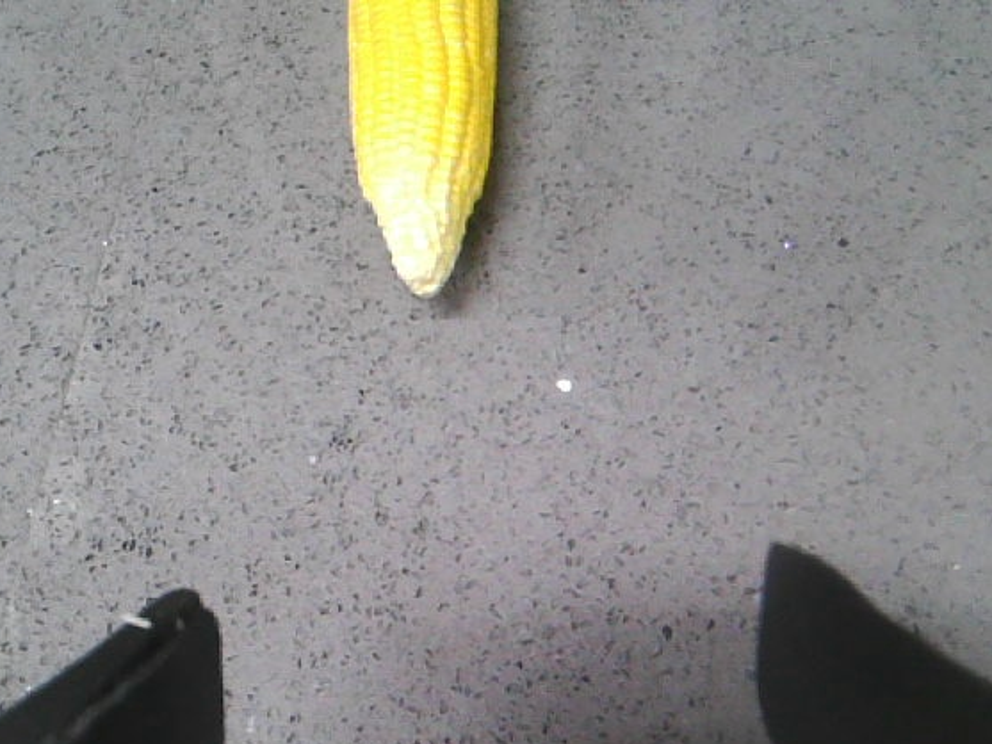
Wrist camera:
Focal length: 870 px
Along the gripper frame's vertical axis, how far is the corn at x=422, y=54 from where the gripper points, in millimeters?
up by 77mm
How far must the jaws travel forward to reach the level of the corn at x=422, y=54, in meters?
0.186m
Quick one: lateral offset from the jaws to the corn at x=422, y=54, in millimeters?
left by 21mm
